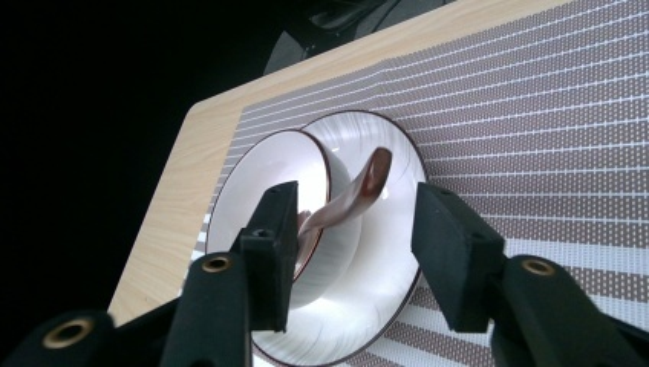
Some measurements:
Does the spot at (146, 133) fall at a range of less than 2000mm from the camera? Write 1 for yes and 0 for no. 1
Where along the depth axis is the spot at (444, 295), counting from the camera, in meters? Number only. 0.081
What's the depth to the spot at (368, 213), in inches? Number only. 9.3
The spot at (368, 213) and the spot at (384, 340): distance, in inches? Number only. 3.3
